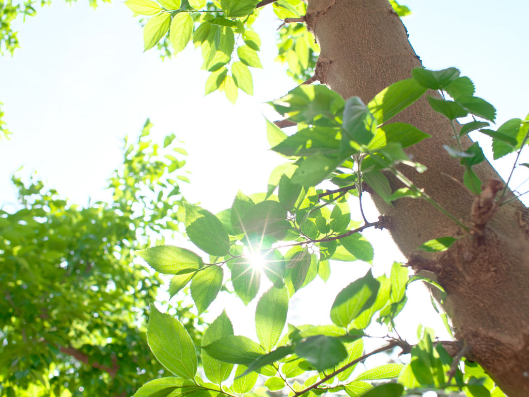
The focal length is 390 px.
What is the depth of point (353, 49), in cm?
53.3
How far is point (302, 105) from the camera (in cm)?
28.8
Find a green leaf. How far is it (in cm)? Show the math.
Location: (171, 344)
Edge pixels: (150, 306), (192, 378)
Apparent size = √((192 - 150)² + (378 - 306)²) = 83 px
Actual size ≈ 7.8 cm
Distance = focal length × actual size / apparent size = 390 × 7.8 / 83 = 36.7 cm
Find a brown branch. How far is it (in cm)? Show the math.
Location: (87, 360)
Edge pixels: (59, 348), (117, 370)
Apparent size = √((117 - 59)² + (370 - 348)²) = 62 px
Actual size ≈ 25.8 cm
Distance = focal length × actual size / apparent size = 390 × 25.8 / 62 = 162.3 cm
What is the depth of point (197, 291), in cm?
43.4
